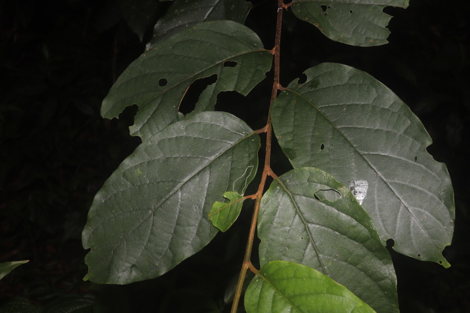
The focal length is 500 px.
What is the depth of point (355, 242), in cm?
27.2
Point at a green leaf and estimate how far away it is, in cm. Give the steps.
Location: (369, 155)
Edge pixels: (296, 81), (450, 242)
Apparent size = sqrt((450 - 296)**2 + (242 - 81)**2) = 223 px
True size ~ 13.0 cm
Distance from the camera = focal length * true size / apparent size = 500 * 13.0 / 223 = 29.1 cm
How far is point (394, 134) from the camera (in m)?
0.30
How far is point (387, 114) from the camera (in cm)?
30.0
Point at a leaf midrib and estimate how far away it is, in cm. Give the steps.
Location: (165, 199)
Edge pixels: (89, 271), (253, 132)
Apparent size = sqrt((253 - 89)**2 + (271 - 132)**2) = 215 px
True size ~ 12.6 cm
Distance from the camera = focal length * true size / apparent size = 500 * 12.6 / 215 = 29.3 cm
